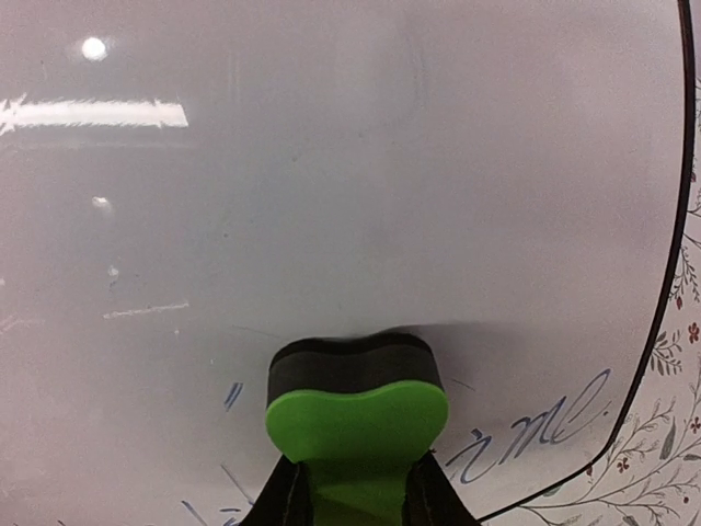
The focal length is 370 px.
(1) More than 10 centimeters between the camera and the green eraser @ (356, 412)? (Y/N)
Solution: N
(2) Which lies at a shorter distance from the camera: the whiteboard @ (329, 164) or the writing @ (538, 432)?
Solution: the whiteboard
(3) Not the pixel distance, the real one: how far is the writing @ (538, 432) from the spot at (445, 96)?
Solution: 12.9 centimeters
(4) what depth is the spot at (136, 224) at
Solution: 6.4 centimeters
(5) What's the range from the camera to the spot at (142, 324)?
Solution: 7.4 centimeters
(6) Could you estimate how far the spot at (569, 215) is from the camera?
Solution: 8.0 centimeters
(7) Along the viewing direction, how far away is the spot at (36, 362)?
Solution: 7.4 centimeters
